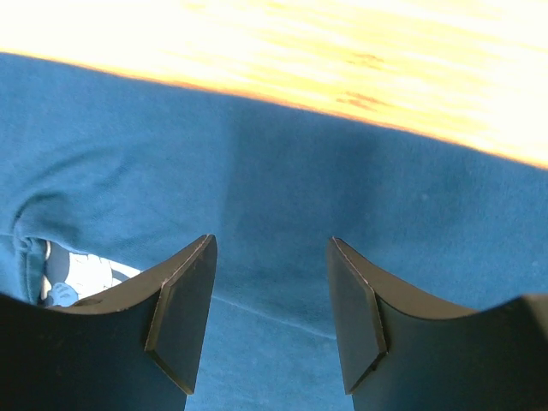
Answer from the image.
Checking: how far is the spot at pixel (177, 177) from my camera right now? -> 170 millimetres.
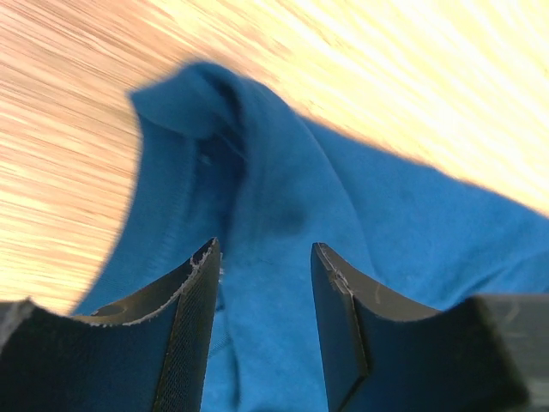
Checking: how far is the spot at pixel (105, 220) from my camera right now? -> 151 millimetres.
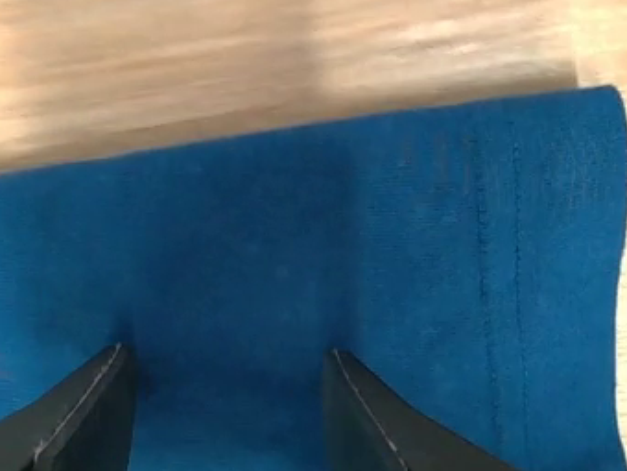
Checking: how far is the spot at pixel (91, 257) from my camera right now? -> 142 millimetres.
